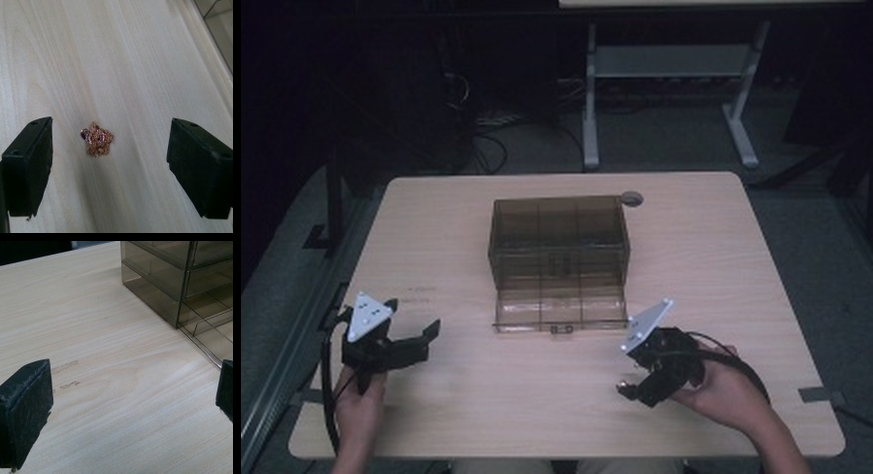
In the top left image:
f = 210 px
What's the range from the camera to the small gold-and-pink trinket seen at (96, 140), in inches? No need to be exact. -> 5 inches
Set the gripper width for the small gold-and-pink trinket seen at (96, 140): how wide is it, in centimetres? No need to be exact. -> 2 centimetres
